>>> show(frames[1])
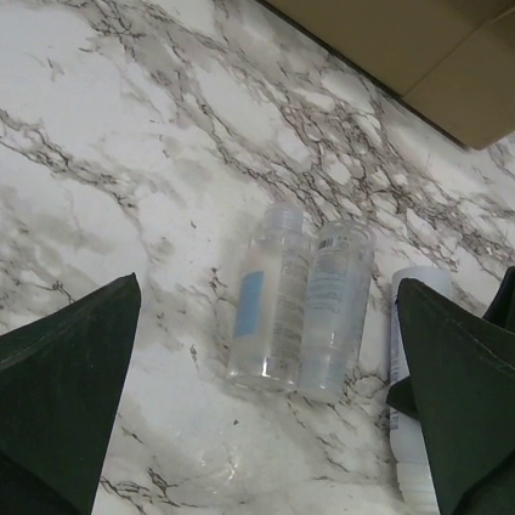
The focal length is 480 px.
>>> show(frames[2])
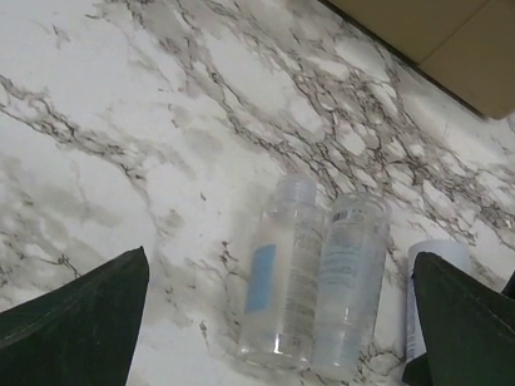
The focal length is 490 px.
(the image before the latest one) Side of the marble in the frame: left.
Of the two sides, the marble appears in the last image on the left.
